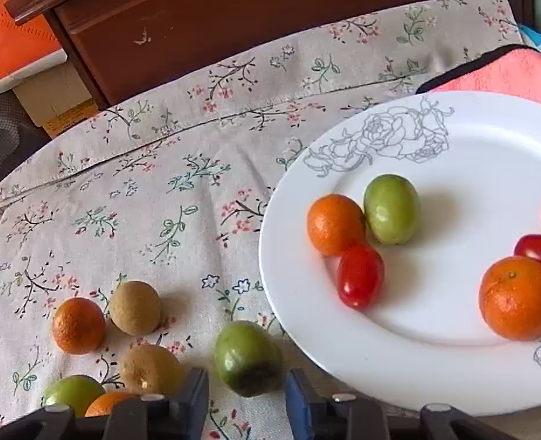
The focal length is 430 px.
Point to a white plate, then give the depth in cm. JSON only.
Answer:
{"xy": [471, 368], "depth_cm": 14.3}

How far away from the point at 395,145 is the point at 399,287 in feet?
0.33

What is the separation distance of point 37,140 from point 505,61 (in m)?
0.57

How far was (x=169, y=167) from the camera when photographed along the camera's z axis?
325 mm

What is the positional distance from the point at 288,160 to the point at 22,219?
0.25m

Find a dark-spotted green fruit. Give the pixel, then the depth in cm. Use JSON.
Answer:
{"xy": [249, 357], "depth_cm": 14.7}

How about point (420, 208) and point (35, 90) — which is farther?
point (35, 90)

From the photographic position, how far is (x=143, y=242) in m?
0.27

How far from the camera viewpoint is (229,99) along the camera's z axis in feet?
1.15

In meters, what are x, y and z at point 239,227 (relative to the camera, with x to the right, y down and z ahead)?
(-0.018, 0.004, 0.251)

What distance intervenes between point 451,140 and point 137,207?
21.1cm

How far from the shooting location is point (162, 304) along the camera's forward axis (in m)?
0.23

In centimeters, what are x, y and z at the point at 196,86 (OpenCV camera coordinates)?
(-6.0, -11.2, 34.9)

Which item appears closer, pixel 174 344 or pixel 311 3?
pixel 174 344

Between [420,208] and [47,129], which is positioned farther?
[47,129]

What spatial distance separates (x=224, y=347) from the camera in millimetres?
153

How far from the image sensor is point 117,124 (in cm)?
36.3

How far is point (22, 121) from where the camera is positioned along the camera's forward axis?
1.684ft

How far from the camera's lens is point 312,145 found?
0.26 m
